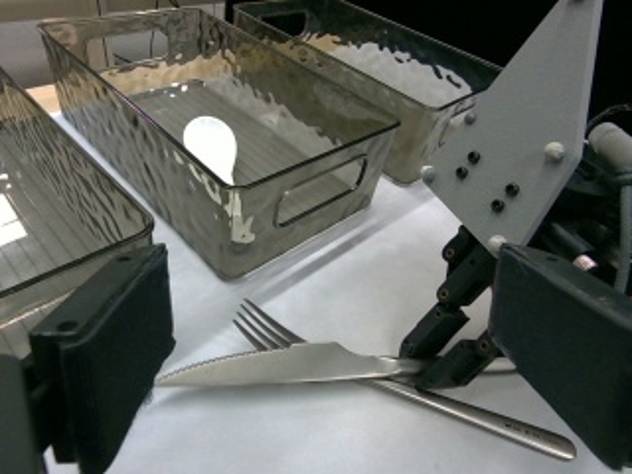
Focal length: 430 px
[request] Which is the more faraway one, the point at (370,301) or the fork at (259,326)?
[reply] point at (370,301)
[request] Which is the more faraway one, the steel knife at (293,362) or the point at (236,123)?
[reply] point at (236,123)
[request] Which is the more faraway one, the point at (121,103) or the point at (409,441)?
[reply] point at (121,103)
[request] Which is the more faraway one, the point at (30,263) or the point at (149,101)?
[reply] point at (149,101)
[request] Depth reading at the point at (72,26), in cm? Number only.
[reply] 34.8
